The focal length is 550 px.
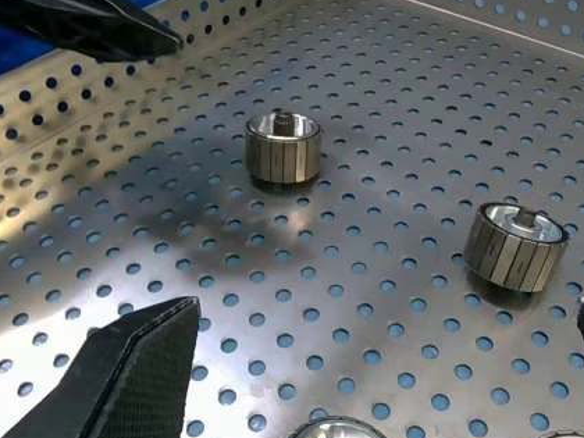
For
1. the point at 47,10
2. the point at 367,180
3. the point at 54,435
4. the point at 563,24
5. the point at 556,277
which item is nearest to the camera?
the point at 54,435

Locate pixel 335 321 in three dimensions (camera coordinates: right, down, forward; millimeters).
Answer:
(17, 40, 213)

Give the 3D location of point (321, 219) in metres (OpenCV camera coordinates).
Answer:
(0.014, 0.000, 0.257)

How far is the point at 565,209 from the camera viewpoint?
9.80 inches

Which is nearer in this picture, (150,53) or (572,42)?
(150,53)

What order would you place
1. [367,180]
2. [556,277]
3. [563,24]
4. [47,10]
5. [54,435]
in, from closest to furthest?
[54,435] < [47,10] < [556,277] < [367,180] < [563,24]

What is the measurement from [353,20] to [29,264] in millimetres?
268

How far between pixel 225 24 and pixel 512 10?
18.7 cm

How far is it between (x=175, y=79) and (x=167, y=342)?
11.16 inches

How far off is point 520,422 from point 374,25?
0.951 ft

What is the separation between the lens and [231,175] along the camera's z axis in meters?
0.28

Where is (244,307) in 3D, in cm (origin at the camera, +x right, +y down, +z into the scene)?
(-1.9, 3.6, 22.1)

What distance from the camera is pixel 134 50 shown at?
0.19 metres

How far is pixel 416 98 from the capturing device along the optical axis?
0.32 metres

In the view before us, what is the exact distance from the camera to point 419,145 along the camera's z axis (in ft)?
0.95

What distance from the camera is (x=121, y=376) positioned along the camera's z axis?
0.229 feet

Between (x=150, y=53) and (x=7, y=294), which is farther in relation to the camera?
(x=7, y=294)

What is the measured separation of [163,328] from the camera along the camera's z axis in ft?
0.28

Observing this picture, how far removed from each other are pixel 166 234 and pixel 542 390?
6.68 inches

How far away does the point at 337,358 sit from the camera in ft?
0.66

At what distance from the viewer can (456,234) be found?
242 millimetres

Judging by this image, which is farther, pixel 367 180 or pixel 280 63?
pixel 280 63

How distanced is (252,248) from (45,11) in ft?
0.38
